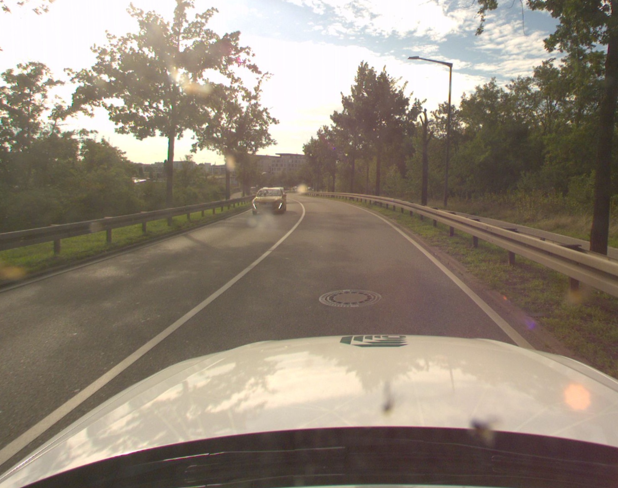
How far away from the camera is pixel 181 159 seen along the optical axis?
45.9 metres

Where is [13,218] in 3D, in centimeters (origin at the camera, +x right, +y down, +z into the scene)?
(-891, -91, 1389)

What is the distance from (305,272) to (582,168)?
26126 mm

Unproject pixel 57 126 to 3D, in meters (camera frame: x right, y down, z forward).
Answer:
(-10.53, -5.03, 18.35)

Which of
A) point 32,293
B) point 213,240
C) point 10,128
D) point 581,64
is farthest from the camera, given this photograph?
point 10,128

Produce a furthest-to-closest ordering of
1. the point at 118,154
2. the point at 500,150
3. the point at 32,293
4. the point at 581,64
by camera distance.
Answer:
the point at 500,150 > the point at 118,154 > the point at 32,293 > the point at 581,64

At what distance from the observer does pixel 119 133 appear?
55.6ft

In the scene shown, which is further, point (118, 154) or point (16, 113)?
point (118, 154)

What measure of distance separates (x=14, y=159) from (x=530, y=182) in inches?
1052

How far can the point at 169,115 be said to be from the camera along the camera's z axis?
16.1 metres

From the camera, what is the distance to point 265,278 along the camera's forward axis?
701 centimetres

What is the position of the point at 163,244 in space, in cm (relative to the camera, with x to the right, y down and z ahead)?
(-389, -6, 1189)

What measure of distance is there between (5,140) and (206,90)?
8.61 meters

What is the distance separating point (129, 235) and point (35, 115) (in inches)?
344

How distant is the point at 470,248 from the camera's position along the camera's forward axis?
8.38m

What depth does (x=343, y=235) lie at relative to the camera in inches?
486

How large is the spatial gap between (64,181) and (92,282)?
15.2 metres

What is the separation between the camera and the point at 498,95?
3619cm

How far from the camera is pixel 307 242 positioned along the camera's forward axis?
11146mm

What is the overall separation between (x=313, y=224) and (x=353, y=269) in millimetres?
8658

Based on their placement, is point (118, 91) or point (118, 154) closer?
point (118, 91)

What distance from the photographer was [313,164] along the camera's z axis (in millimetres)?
64391

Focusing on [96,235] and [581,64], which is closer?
[581,64]
